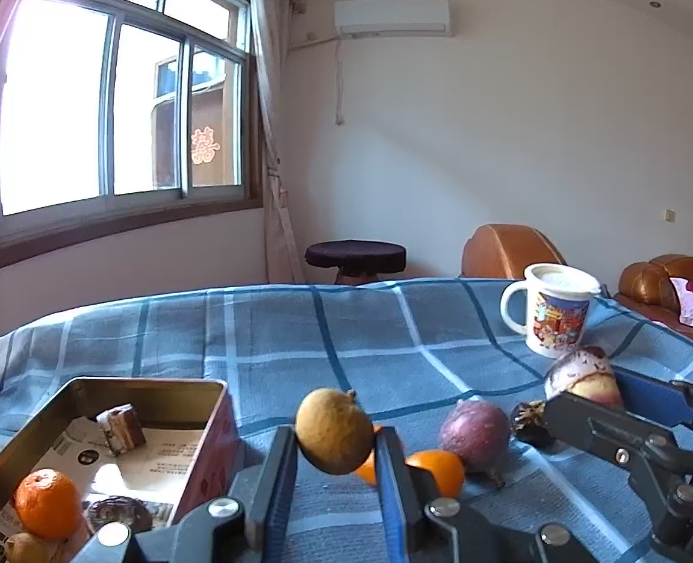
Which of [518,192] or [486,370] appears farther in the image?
[518,192]

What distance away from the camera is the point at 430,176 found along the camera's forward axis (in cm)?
241.5

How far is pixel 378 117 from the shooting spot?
240.1 cm

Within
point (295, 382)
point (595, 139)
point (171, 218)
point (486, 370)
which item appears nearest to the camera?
point (295, 382)

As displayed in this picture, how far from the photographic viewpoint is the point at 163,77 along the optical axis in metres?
1.490

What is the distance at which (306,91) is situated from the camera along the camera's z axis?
245.1cm

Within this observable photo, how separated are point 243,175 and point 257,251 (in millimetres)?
518

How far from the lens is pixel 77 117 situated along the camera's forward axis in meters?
1.046

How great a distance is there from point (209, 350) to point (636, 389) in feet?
1.188

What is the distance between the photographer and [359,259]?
209.4cm

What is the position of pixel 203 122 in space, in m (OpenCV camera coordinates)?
(-0.812, -0.961, 1.904)

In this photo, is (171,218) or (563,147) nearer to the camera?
(171,218)

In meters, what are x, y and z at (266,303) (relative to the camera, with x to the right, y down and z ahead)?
(-0.092, 0.024, 0.418)

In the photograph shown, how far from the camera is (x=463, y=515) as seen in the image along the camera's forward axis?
0.221ft

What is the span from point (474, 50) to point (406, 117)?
75.0 centimetres

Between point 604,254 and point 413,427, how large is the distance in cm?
268.5

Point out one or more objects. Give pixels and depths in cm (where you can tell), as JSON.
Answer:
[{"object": "open tin box", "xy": [216, 457], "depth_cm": 19.4}, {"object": "small brown fruit", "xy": [26, 553]}, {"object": "round yellow-brown fruit", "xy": [335, 440], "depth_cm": 10.3}, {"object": "purple passion fruit", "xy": [475, 436], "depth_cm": 20.0}]

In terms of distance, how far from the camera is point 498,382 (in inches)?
13.41
